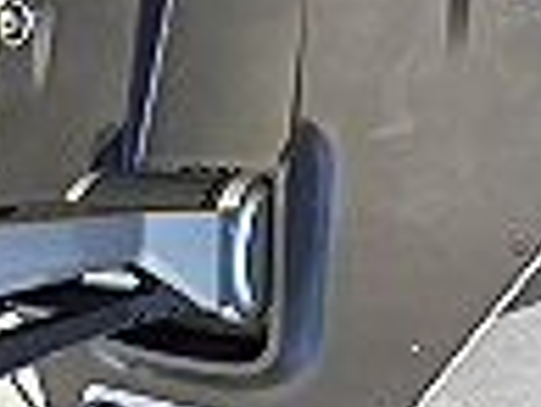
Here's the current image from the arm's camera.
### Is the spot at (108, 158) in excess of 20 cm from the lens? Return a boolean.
True

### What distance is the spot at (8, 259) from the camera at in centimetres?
21.3 cm.

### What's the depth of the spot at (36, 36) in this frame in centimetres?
58.4 cm.

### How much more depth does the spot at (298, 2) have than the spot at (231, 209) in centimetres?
13.2 cm.

